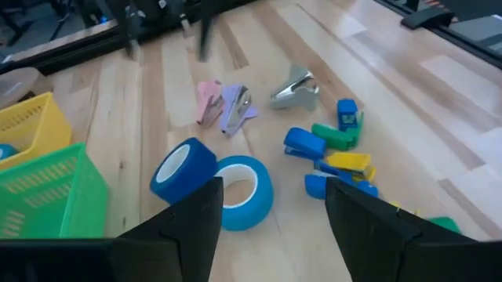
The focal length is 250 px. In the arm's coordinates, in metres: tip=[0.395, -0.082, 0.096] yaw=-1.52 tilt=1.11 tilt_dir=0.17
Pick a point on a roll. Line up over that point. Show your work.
Roll: at (187, 168)
Spot straight below the gripper: (300, 265)
Error right in the image ≈ -0.079 m
Error up in the image ≈ 0.065 m
Image right, in the arm's axes = (cos(yaw), sin(yaw)) = (cos(-1.52), sin(-1.52)) = (0.051, -0.999)
Image up, in the arm's axes = (-sin(yaw), cos(yaw)) = (0.999, 0.051)
Move = error right × image right + error up × image up = -0.079 × (0.051, -0.999) + 0.065 × (0.999, 0.051) = (0.061, 0.082) m
New position = tip + move = (0.395, -0.082) + (0.061, 0.082) = (0.456, 0.000) m
Length of the move = √(0.061² + 0.082²) = 0.102 m
Lined up to begin with (within 0.02 m)? 0.102 ≥ 0.02, so no
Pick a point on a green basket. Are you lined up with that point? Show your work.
Green basket: at (52, 187)
Spot straight below the gripper: (300, 265)
Error right in the image ≈ -0.243 m
Error up in the image ≈ 0.083 m
Image right, in the arm's axes = (cos(yaw), sin(yaw)) = (cos(-1.52), sin(-1.52)) = (0.051, -0.999)
Image up, in the arm's axes = (-sin(yaw), cos(yaw)) = (0.999, 0.051)
Move = error right × image right + error up × image up = -0.243 × (0.051, -0.999) + 0.083 × (0.999, 0.051) = (0.071, 0.247) m
New position = tip + move = (0.395, -0.082) + (0.071, 0.247) = (0.466, 0.165) m
Length of the move = √(0.071² + 0.247²) = 0.257 m
Lined up (within 0.02 m)? 0.257 ≥ 0.02, so no
